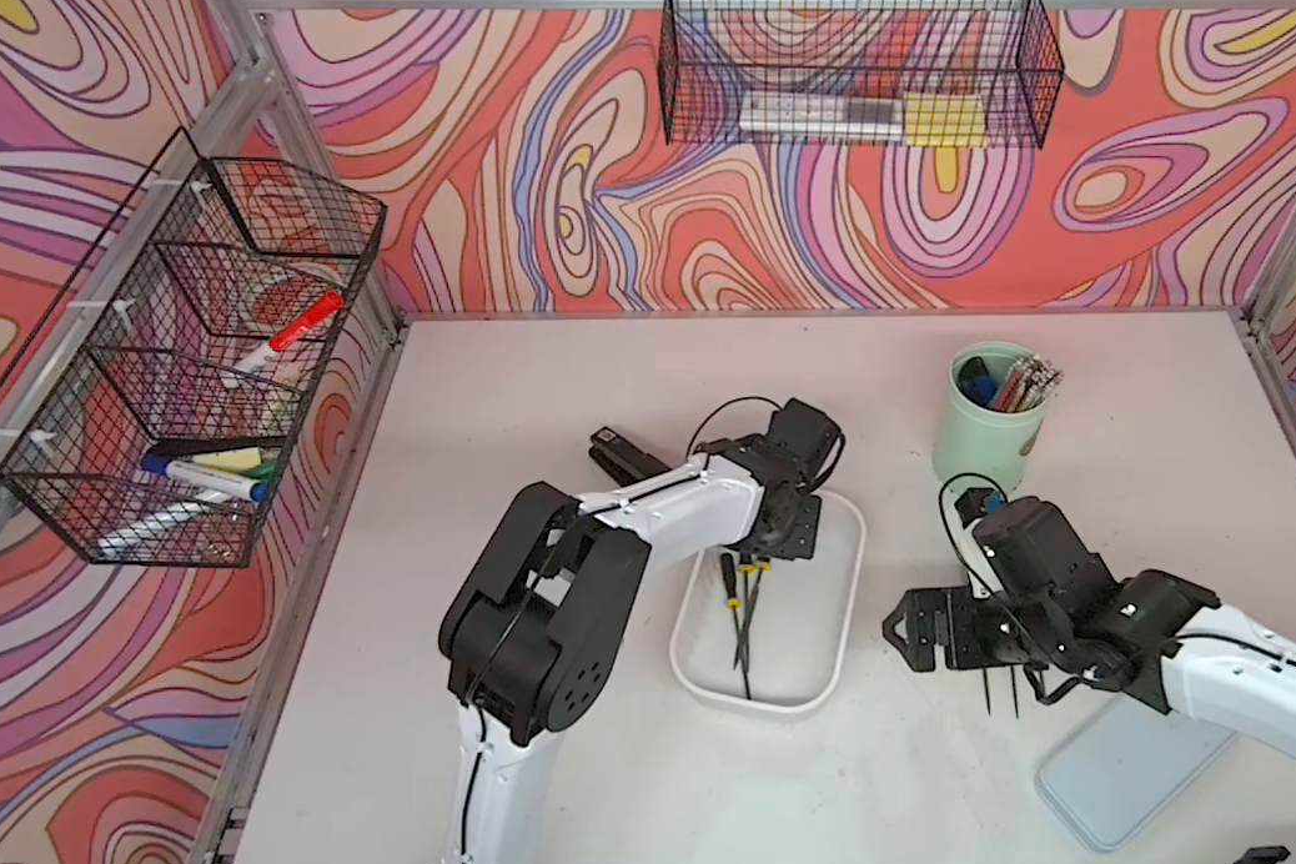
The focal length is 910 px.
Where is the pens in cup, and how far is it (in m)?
(1031, 377), 0.918 m
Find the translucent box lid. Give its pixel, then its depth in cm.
(1109, 779), 82.8 cm
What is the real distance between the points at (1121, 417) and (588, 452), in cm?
64.9
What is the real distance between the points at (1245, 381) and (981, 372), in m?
0.421
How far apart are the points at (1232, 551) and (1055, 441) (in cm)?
23.7
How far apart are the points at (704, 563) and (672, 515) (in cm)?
30.4
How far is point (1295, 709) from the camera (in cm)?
51.1
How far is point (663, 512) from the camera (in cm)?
61.8
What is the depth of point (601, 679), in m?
0.567
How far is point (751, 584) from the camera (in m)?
0.971
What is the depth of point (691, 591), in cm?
90.2
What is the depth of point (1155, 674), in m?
0.575
